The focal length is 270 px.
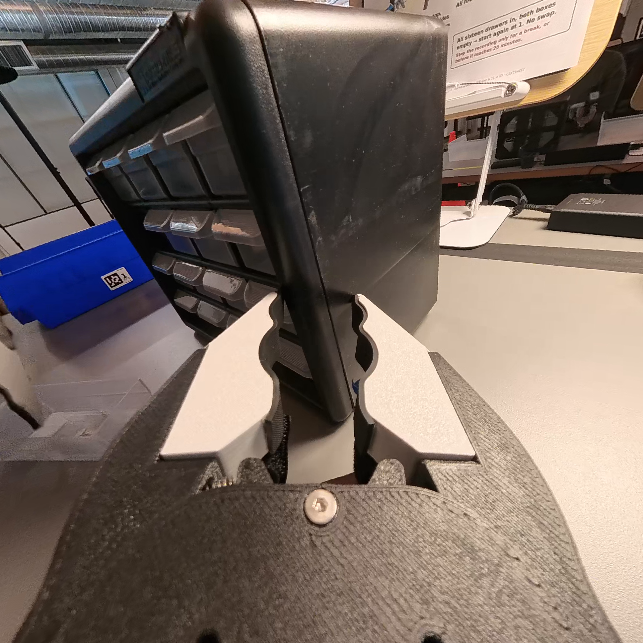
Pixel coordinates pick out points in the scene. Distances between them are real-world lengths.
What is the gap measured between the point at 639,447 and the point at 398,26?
9.91 inches

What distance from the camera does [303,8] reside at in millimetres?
93

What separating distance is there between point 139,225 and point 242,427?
29.4 cm

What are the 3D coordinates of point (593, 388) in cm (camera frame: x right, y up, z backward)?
(18.3, -4.5, -18.1)

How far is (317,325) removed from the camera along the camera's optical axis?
0.462 ft

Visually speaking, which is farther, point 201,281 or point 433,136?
point 201,281

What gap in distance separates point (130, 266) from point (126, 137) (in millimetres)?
416

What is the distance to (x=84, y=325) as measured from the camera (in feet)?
1.455

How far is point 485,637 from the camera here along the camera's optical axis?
0.038m

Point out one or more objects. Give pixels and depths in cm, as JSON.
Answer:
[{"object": "black drawer cabinet", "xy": [348, 156], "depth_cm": 12.2}, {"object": "instruction sheet", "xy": [504, 31], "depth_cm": 32.3}, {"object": "flat black box", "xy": [598, 215], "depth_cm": 31.9}, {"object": "blue bin", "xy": [62, 271], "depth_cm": 43.9}]

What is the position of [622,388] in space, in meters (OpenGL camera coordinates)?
(0.198, -0.044, -0.177)

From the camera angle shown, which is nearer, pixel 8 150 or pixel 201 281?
pixel 201 281

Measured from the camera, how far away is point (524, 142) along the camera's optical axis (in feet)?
4.498

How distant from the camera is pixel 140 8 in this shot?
12.878ft

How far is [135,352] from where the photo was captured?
345mm

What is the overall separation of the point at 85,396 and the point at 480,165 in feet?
6.132

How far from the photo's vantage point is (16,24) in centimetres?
329.3

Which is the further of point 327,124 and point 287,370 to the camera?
point 287,370
